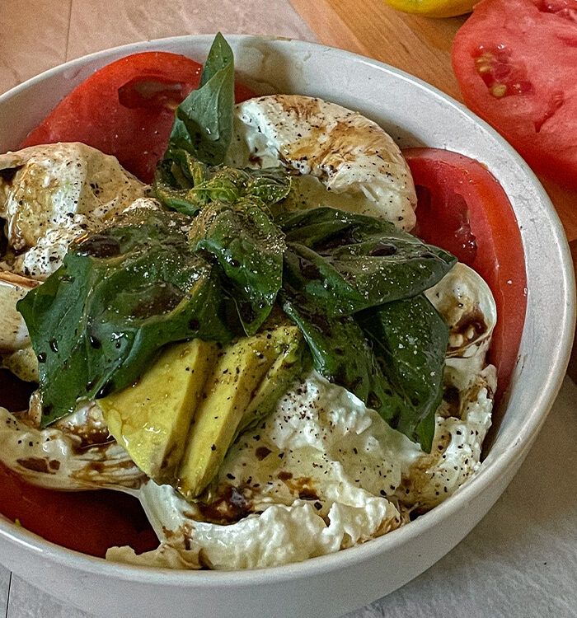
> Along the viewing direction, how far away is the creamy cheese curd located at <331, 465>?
It's about 29.5 centimetres away.
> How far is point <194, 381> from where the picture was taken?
The camera is 28.3 centimetres from point <194, 381>.
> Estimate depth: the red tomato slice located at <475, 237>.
The camera is 35.4 centimetres from the red tomato slice located at <475, 237>.
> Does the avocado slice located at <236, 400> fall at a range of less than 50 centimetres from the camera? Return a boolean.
true
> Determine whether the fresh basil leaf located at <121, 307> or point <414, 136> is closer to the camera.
That's the fresh basil leaf located at <121, 307>.
